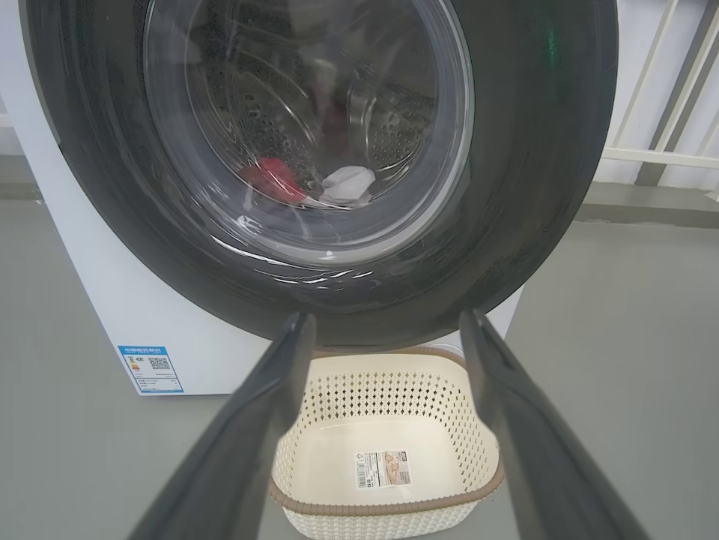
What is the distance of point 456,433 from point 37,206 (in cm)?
152.3

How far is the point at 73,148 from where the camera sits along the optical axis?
37.7 cm

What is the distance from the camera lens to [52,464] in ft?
1.820

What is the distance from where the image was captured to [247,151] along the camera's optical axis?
0.520 metres

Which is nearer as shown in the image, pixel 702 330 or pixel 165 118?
pixel 165 118

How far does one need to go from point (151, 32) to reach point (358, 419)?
58.2 centimetres

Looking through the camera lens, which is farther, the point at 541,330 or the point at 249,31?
the point at 541,330

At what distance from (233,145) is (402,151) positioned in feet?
0.752

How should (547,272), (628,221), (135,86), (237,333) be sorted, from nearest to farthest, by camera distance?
(135,86) → (237,333) → (547,272) → (628,221)

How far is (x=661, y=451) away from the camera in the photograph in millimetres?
572

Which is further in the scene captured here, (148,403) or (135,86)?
(148,403)

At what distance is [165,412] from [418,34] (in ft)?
2.252

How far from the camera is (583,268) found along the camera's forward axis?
3.515 ft

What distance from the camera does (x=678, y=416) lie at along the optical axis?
2.070 ft

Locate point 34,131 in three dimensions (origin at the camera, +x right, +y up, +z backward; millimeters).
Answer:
(-340, 145, -398)

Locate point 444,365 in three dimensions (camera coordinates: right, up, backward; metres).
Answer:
(0.137, -0.153, -0.564)

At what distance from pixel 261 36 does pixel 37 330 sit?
2.621 feet

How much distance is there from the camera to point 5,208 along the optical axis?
4.228 ft

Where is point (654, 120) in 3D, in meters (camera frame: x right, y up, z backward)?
(1.191, 0.608, -1.371)

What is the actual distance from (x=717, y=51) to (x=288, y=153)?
170.8 cm

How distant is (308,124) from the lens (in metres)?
0.511

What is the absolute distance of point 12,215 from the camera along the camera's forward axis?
1.248 metres

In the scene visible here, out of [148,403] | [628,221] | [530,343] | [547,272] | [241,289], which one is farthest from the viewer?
[628,221]
